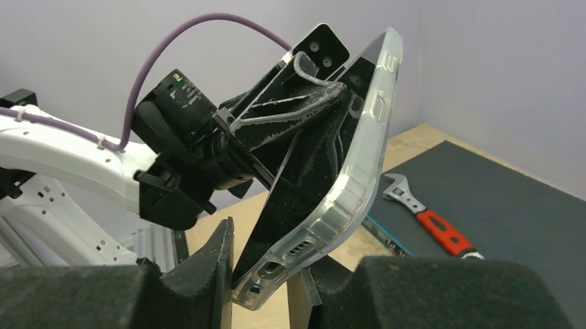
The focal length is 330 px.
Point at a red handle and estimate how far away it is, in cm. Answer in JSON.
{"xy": [443, 231], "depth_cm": 53.7}
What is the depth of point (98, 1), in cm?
58.7
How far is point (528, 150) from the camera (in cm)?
66.2
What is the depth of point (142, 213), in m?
0.335
